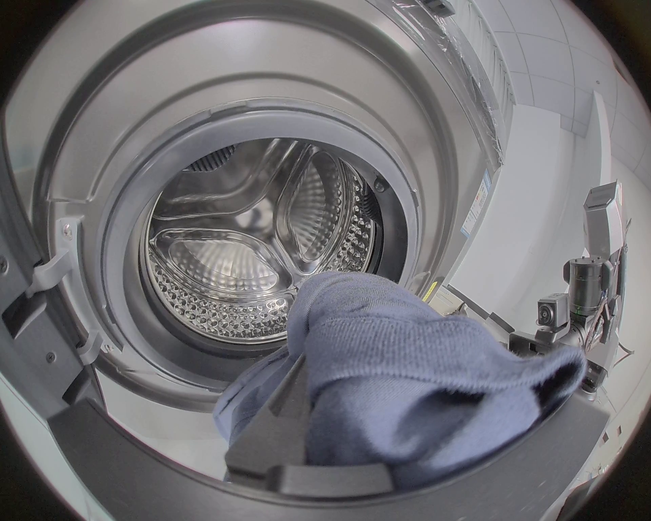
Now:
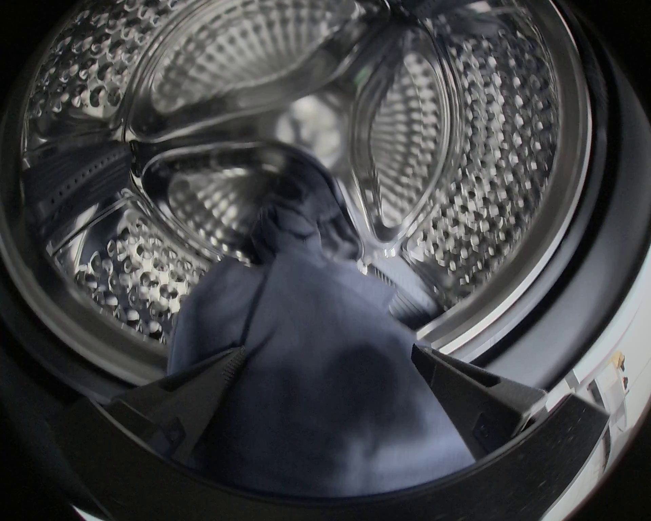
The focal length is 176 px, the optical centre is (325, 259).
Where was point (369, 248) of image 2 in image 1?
[297, 277]
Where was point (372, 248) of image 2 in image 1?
[300, 277]
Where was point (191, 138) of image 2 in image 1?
[188, 223]
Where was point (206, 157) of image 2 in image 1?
[198, 233]
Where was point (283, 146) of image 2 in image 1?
[240, 228]
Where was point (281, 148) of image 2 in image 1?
[239, 229]
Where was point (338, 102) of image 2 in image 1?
[267, 204]
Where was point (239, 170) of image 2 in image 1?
[217, 240]
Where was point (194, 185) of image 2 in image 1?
[191, 248]
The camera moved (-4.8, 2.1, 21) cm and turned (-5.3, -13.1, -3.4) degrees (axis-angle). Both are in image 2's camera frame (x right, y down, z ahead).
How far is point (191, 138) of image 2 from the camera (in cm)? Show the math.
Match in image 1: (188, 223)
Lens distortion: too large to triangulate
Depth by eye ~ 15.1 cm
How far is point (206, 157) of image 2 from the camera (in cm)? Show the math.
Match in image 1: (198, 233)
Lens distortion: too large to triangulate
Depth by eye ~ 17.2 cm
